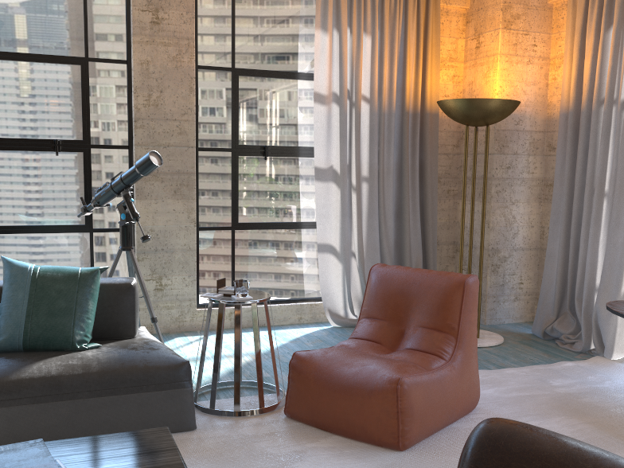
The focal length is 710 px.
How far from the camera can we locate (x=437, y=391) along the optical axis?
3.45 m

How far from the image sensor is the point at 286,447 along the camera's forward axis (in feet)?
10.8

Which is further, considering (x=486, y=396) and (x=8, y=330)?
(x=486, y=396)

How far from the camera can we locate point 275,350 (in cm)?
507

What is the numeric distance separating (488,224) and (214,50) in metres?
2.64

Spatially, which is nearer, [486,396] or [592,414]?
[592,414]

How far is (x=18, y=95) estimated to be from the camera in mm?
5093

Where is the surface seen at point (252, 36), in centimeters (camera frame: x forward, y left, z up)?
(564, 47, 156)

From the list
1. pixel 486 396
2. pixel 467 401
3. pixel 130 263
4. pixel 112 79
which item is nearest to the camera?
pixel 467 401

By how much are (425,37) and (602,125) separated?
170 centimetres

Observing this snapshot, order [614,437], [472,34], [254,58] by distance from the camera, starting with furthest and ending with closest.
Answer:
[472,34], [254,58], [614,437]

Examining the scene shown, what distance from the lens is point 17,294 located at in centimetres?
354

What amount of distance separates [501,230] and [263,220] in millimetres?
2000

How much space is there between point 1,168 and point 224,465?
3089 mm

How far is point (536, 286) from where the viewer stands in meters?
6.13

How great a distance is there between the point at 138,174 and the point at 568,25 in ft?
11.5

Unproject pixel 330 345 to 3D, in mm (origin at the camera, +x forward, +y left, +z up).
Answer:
(5221, -139, -832)

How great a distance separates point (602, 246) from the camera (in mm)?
5040

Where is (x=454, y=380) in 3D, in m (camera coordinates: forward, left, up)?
(3.59, -0.73, -0.75)

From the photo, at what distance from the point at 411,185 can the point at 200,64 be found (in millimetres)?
1973

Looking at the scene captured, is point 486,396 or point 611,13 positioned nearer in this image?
point 486,396

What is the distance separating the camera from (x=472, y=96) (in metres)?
6.13

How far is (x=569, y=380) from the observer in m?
4.39
